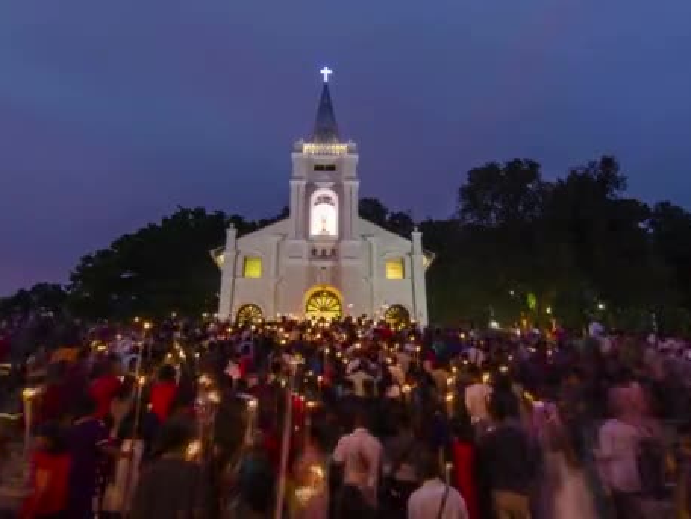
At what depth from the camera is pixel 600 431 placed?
6159 millimetres

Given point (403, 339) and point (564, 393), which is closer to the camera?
point (564, 393)

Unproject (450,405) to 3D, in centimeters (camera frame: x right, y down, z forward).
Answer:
(156, 217, 896)

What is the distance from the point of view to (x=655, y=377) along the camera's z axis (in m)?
10.9

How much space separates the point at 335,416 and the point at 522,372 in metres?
5.69

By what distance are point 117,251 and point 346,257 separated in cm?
2539

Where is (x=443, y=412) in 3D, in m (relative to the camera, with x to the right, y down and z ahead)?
(1.15, 1.80, 7.16)

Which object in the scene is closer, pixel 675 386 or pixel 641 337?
pixel 675 386

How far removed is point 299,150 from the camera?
4110 centimetres

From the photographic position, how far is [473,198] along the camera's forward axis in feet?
136

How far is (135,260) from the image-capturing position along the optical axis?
2100 inches

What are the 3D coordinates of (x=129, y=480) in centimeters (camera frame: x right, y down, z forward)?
(-214, 218, 588)

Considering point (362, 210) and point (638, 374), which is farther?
point (362, 210)

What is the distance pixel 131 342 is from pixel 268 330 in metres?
7.97

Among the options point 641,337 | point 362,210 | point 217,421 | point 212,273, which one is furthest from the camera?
point 362,210

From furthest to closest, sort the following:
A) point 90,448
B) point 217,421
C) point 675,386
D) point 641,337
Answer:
point 641,337, point 675,386, point 217,421, point 90,448

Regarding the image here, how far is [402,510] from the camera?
6.11 metres

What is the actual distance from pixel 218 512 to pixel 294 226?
34.6 metres

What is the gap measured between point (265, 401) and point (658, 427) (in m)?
4.68

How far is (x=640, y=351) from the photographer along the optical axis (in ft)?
42.2

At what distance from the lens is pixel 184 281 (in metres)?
51.6

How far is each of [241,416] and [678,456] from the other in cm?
421

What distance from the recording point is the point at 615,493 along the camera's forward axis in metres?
5.83
